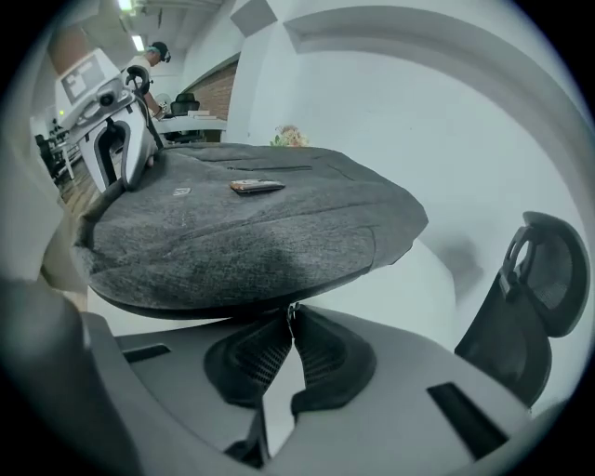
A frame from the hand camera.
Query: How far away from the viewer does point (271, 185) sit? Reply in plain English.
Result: Looks like 178mm.
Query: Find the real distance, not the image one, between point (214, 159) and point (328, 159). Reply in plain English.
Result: Estimated: 241mm.
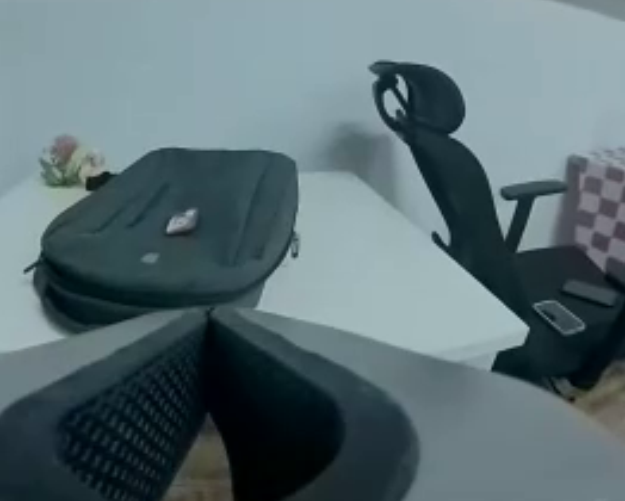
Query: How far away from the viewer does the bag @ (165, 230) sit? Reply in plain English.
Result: Looks like 489mm.
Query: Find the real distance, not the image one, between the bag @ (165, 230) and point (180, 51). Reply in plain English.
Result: Estimated: 607mm.
